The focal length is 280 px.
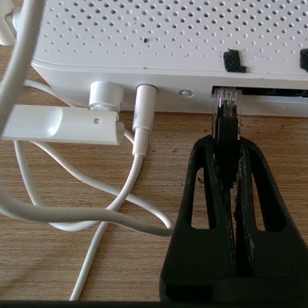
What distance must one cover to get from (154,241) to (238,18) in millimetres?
104

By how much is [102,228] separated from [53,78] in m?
0.069

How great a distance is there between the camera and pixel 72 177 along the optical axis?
0.480 ft

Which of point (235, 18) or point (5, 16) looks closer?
point (235, 18)

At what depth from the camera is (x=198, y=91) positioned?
12.0cm

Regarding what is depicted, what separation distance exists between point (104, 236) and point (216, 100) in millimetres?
81

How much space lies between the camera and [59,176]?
148 mm

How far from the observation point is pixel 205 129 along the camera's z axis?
0.470 ft

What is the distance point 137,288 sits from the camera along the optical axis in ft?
0.414

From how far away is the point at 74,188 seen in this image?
0.144 meters

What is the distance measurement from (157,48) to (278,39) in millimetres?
48

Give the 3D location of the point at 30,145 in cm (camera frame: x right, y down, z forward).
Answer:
(-6.2, -0.4, 15.5)

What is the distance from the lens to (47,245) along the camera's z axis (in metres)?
0.138

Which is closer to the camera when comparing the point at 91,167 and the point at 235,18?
the point at 235,18

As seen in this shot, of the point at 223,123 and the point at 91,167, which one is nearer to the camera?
the point at 223,123

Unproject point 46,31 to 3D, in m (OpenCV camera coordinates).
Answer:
(-0.043, -0.050, 0.122)

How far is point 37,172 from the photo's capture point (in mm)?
150

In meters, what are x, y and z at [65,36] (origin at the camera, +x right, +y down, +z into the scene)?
(-0.035, -0.047, 0.120)

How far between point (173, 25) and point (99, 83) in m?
0.038

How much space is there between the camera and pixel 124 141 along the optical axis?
148 mm
